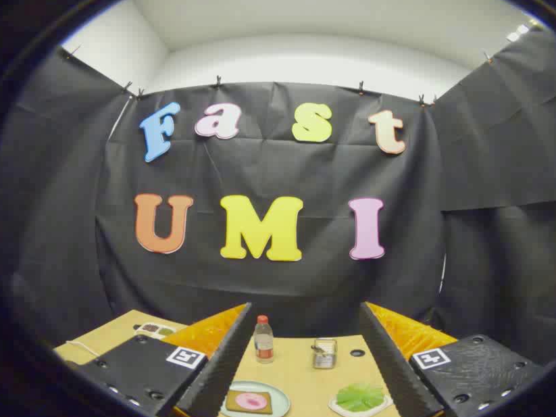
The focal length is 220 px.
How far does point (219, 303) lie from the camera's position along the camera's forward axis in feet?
2.873

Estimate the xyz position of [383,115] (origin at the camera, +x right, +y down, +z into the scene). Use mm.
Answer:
(539, -572, 958)

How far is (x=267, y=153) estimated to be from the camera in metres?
0.965

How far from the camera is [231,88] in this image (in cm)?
101.4

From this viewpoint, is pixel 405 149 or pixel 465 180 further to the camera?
pixel 405 149

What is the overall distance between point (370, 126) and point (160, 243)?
4.008 ft

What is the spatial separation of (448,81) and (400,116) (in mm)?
748

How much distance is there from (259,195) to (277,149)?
0.838ft

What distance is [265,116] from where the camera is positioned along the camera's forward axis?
0.989m

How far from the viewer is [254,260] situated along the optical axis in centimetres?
91.5

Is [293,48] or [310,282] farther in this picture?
[293,48]

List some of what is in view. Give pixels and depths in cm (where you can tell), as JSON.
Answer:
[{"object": "bottle", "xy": [263, 340], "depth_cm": 52.9}, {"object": "pale wooden table", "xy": [305, 393]}]

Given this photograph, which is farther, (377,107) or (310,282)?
(377,107)

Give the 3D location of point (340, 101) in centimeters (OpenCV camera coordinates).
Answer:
(31.2, -65.7, 99.4)

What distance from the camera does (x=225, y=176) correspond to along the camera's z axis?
0.956 m

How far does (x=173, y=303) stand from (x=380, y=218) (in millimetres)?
1074

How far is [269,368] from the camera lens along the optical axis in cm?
52.0

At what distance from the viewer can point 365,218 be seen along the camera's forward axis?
89.9 cm
